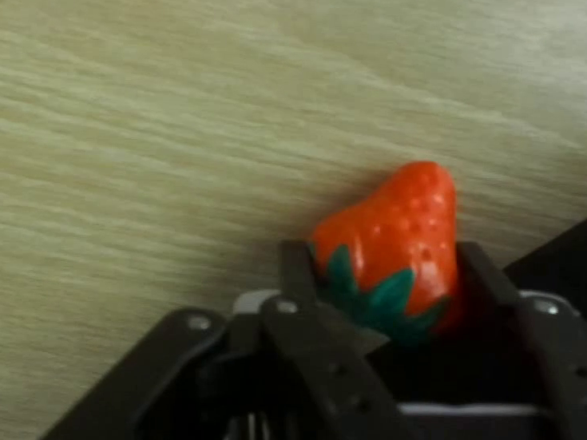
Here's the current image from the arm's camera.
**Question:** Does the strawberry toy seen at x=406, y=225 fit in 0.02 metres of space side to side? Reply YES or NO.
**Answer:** NO

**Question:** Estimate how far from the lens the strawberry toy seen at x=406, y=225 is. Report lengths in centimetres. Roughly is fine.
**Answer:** 15 centimetres

